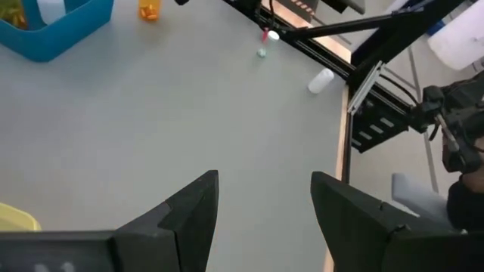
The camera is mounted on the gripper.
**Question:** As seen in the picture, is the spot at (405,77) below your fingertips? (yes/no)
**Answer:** No.

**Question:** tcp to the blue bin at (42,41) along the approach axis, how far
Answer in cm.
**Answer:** 25.9

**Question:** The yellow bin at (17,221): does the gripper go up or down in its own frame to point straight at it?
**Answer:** down

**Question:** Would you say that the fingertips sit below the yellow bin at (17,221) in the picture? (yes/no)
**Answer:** No.

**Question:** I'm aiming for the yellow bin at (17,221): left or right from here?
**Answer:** left

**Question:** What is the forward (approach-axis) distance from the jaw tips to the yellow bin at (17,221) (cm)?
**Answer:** 10.4

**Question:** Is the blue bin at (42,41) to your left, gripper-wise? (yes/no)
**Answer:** Yes.

